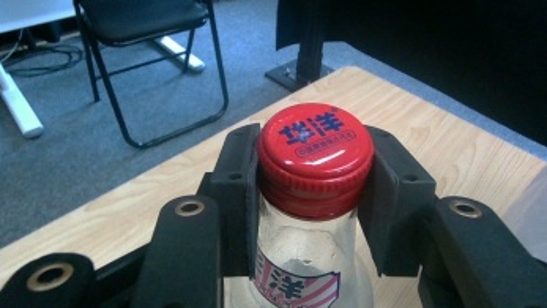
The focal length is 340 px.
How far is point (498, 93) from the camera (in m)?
1.19
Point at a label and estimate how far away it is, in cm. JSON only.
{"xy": [305, 296], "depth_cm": 9.6}
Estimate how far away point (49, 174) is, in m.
1.16
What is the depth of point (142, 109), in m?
1.43
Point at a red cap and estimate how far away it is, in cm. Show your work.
Location: (314, 142)
Edge pixels: (260, 161), (371, 161)
Size in the image = 371 - 260 = 111 px
Physical size ≈ 2.8 cm
Depth = focal length · physical size / size in the image = 340 · 2.8 / 111 = 8.6 cm
